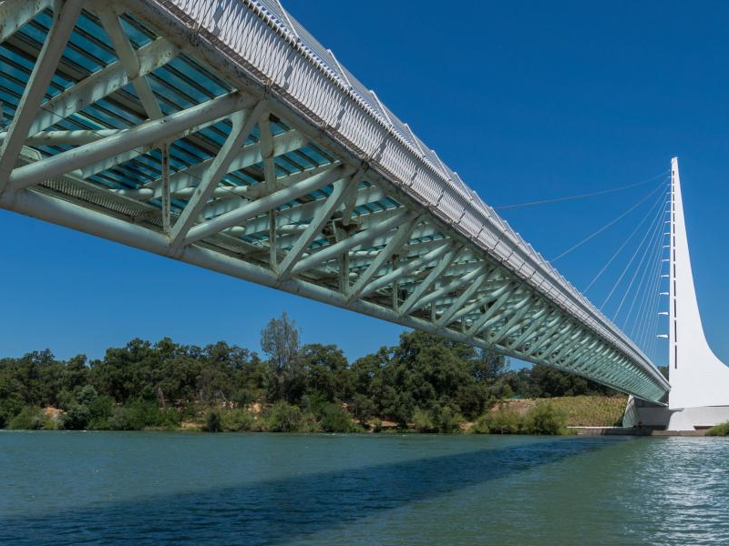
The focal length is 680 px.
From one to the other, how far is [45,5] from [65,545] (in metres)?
10.7

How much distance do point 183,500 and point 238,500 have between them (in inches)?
64.8

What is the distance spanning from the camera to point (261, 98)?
9.98m

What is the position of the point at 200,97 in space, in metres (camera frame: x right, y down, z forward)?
(-2.59, -2.79, 10.96)

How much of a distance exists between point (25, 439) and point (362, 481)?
4907 centimetres

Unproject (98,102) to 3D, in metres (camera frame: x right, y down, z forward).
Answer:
(-4.24, -2.73, 11.10)

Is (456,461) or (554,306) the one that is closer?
(554,306)

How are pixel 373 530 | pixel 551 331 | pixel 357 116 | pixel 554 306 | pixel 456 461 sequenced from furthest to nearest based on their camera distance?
pixel 456 461 → pixel 551 331 → pixel 554 306 → pixel 373 530 → pixel 357 116

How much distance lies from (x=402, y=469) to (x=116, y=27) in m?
26.7

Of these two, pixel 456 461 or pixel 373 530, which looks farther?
pixel 456 461

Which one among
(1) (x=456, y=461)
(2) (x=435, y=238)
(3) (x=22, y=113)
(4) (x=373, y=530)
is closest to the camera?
(3) (x=22, y=113)

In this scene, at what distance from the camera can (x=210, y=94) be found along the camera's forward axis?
10860mm

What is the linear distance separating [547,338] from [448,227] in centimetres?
1595

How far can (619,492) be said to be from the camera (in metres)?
22.3

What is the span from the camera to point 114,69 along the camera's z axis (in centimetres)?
936

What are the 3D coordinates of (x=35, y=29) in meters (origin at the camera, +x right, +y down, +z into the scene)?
(-4.35, -3.23, 9.27)

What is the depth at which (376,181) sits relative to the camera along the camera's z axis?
43.3 feet

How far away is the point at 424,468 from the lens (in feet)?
105

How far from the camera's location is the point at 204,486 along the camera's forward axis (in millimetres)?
24434

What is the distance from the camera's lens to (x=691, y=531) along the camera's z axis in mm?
15103

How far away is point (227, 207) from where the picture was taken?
1409cm

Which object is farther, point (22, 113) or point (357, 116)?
point (357, 116)

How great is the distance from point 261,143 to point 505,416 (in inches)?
2838
